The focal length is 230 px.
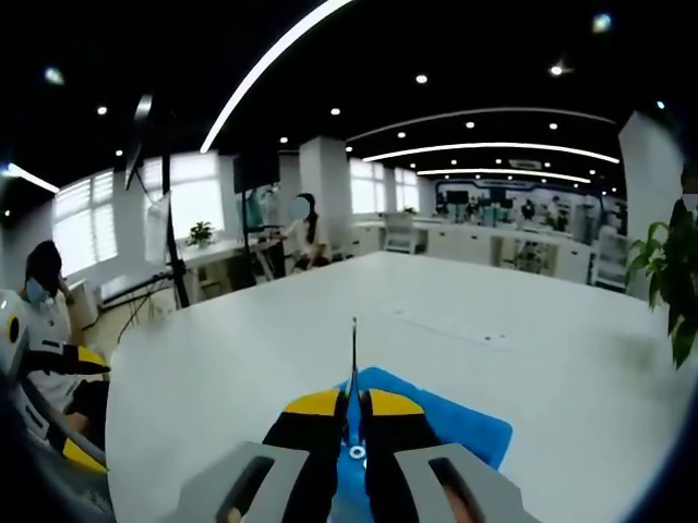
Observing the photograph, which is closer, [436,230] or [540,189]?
[436,230]

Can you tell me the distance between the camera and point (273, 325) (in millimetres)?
459

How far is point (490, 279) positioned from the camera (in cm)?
65.5

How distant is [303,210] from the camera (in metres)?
2.092

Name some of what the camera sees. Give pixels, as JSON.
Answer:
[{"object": "small ring", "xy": [358, 449]}]

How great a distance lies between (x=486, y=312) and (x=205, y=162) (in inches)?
184.41

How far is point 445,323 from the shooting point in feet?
1.389

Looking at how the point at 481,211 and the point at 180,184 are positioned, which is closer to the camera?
the point at 180,184

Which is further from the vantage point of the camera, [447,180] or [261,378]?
[447,180]

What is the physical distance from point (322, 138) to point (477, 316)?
168.02 inches

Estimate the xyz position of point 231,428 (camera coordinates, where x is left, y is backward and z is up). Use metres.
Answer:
(0.139, -0.201, -0.172)

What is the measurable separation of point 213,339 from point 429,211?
5.784 metres

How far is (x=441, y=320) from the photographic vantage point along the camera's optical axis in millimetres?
435

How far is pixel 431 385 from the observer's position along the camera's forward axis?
0.269 metres

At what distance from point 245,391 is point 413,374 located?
0.233 meters

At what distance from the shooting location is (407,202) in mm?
5470

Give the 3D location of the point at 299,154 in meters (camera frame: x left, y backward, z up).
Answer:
(1.140, -4.433, 2.769)

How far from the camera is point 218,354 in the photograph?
349mm
